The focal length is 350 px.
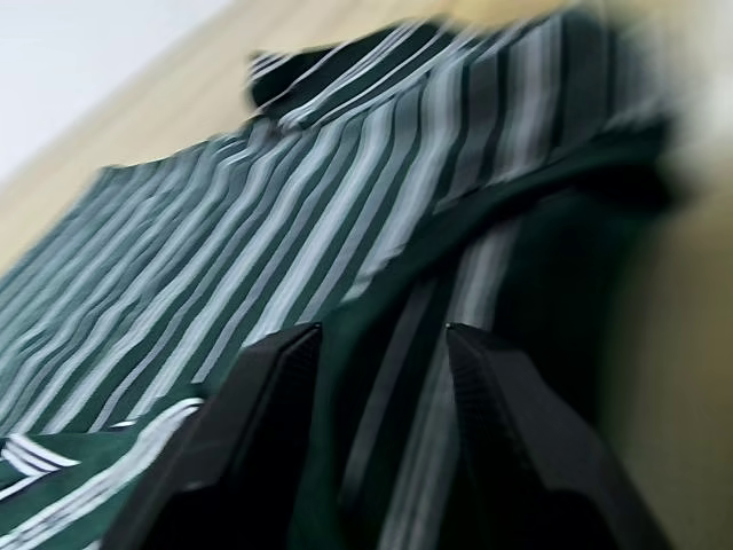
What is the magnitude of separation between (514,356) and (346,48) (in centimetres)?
28.9

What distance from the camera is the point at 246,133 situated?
29.4 cm

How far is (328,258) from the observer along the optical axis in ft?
0.550

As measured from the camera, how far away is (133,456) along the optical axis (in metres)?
0.137

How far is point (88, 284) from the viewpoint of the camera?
25.7cm

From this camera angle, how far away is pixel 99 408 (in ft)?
0.560

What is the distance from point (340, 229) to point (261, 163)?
11.7cm

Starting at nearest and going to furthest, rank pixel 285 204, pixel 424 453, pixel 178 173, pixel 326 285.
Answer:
pixel 424 453 → pixel 326 285 → pixel 285 204 → pixel 178 173

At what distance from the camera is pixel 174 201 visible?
0.281m

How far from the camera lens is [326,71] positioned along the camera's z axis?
0.269 metres

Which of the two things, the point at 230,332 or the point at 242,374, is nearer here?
the point at 242,374

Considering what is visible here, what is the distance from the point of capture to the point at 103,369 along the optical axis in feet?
0.634

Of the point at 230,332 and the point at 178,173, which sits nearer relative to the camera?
the point at 230,332

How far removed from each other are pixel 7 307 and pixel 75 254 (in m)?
0.069

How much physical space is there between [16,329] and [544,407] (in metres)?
0.357

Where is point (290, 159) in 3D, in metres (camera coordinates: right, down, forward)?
(-0.056, -0.095, 0.237)

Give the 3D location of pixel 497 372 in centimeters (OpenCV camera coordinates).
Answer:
(2.4, 1.4, 6.6)

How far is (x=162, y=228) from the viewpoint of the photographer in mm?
261

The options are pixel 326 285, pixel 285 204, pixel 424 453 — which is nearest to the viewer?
pixel 424 453

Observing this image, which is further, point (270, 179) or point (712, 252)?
point (270, 179)

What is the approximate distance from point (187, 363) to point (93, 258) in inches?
7.28

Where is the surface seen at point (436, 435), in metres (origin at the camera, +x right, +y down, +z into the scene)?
(0.018, 0.039, 0.097)

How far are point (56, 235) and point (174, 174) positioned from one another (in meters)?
0.146
